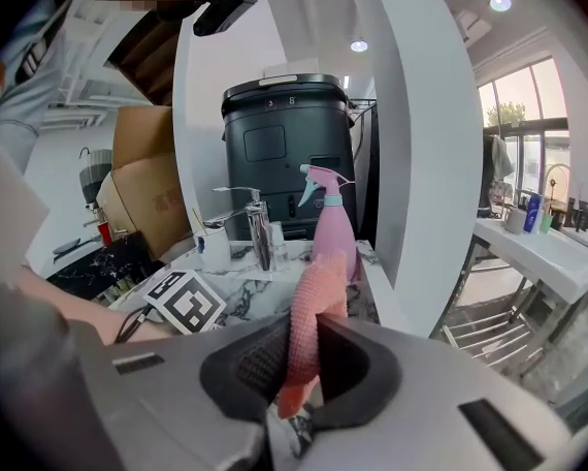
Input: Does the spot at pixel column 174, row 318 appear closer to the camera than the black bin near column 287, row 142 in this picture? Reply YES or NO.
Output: YES
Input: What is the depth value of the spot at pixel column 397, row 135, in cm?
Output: about 28.6 centimeters
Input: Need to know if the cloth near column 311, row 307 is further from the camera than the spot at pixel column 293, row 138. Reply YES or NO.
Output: NO
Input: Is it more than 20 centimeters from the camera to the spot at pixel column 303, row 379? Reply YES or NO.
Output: NO
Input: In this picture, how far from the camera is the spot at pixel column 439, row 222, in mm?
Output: about 271 millimeters
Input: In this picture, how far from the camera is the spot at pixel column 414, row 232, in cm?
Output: about 29.6 centimeters
